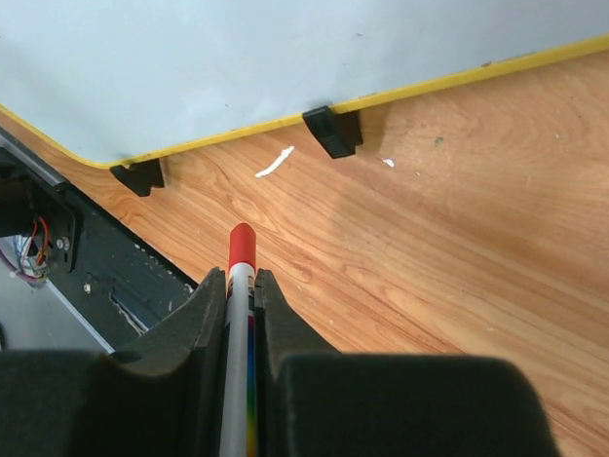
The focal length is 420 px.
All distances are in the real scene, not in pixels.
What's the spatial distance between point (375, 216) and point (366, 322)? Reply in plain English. The 3D distance between point (375, 216) and point (366, 322) comes to 2.3 inches.
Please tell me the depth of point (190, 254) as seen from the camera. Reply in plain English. The depth at point (190, 254) is 12.2 inches.
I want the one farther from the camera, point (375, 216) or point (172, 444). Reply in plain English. Checking point (375, 216) against point (172, 444), the farther from the camera turns out to be point (375, 216).
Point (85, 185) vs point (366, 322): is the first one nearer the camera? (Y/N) N
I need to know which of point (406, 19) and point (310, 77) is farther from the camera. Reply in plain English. As for point (406, 19) and point (310, 77), the farther away is point (310, 77).
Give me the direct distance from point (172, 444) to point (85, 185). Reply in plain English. The distance of point (172, 444) from point (85, 185) is about 14.8 inches.
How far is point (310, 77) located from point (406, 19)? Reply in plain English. Point (406, 19) lies at a distance from point (310, 77) of about 1.9 inches.
